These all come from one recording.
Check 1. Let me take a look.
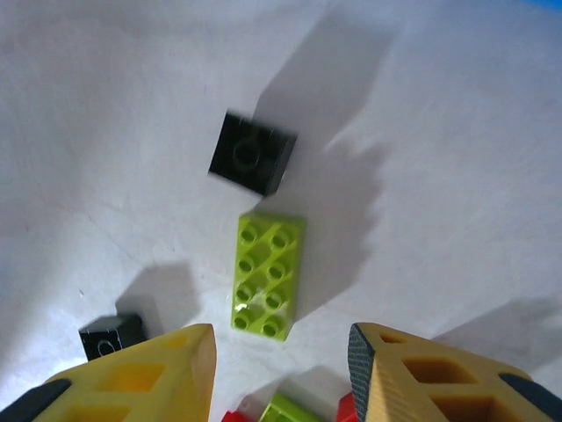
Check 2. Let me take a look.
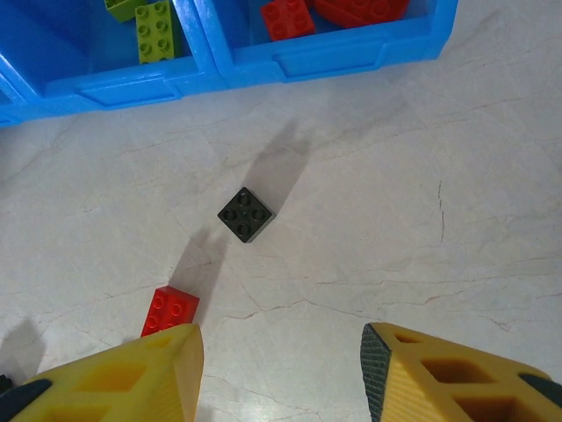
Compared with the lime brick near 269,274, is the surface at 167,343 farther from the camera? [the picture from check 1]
no
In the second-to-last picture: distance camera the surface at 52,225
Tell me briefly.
237 mm from the camera.
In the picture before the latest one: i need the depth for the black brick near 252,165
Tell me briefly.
Roughly 163 mm from the viewpoint.
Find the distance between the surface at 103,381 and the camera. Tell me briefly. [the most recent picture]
I'd estimate 70 mm.
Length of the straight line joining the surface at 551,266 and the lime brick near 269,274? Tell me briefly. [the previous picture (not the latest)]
Best guess: 130 mm.
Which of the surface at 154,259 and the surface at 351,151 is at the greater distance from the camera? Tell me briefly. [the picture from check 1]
Looks like the surface at 154,259.
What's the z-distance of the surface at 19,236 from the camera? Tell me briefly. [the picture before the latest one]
That's 248 mm.
